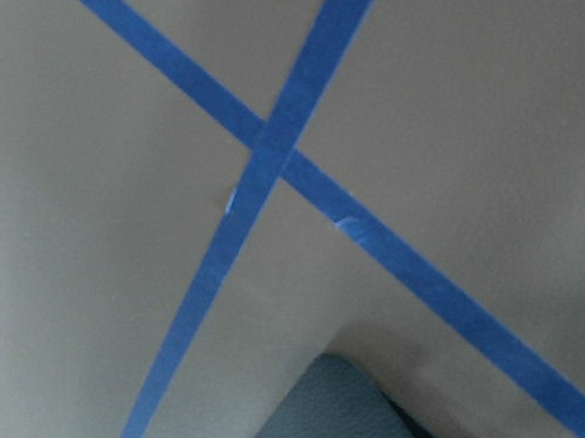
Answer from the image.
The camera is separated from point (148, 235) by 0.19 metres.
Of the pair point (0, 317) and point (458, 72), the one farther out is point (0, 317).
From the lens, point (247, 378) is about 0.19 metres away.
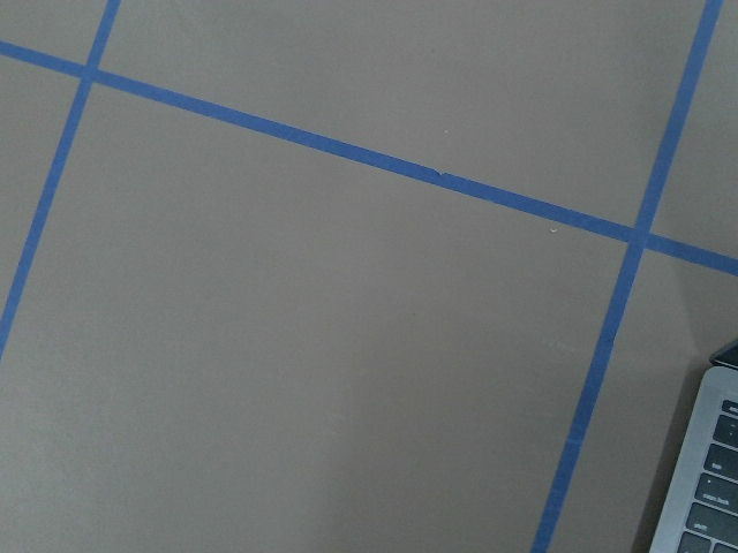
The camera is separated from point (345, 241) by 0.37 metres.
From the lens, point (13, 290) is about 0.39 metres away.
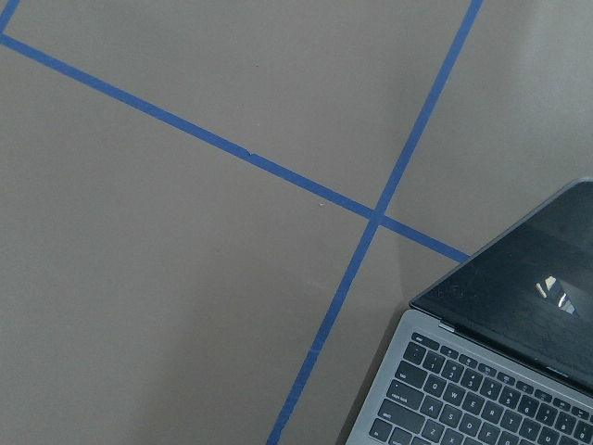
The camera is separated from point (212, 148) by 0.41 metres.
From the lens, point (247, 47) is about 0.41 metres away.
